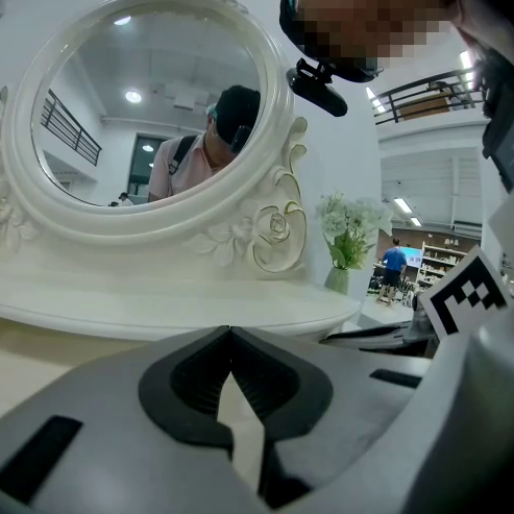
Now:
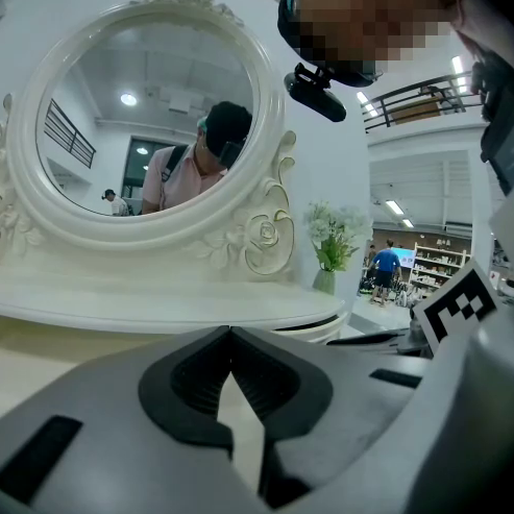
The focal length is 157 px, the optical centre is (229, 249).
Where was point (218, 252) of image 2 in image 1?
[223, 247]
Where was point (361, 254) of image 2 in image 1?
[374, 252]
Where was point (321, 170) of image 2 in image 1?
[333, 162]
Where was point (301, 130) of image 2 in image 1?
[311, 119]
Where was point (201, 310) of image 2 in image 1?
[202, 311]
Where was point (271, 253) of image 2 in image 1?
[281, 249]
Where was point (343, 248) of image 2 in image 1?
[360, 244]
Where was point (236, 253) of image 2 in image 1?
[242, 248]
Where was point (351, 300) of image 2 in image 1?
[362, 301]
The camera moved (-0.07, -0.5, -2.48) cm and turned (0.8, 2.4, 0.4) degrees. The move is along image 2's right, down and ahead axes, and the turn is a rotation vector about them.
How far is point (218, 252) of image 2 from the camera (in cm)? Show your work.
Same point in image 1: (223, 247)
Lens distortion: small
Corrected for the turn = (223, 247) rotated by (-0.8, -2.4, -0.4) degrees = (216, 249)
Shift in y = 249 − 252 = -3 px, too small to triangulate
Depth by eye ≈ 27.0 cm
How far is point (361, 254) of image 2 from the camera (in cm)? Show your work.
Same point in image 1: (374, 252)
Lens distortion: too large to triangulate
Depth by eye ≈ 59.6 cm
